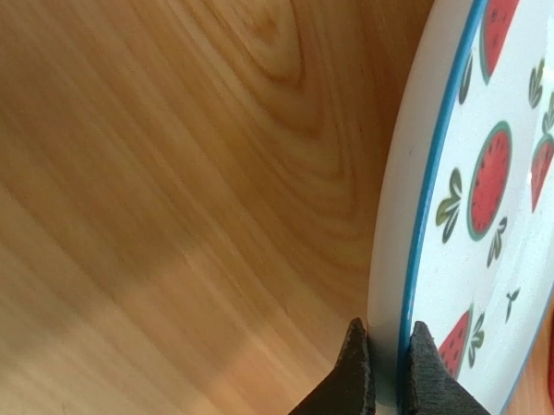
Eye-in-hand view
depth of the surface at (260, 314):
18.7 cm
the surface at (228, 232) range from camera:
16.8 cm
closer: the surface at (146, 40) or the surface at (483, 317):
the surface at (146, 40)
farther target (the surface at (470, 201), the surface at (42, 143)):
the surface at (470, 201)
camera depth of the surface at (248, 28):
15.4 cm
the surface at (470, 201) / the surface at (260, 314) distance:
7.3 cm
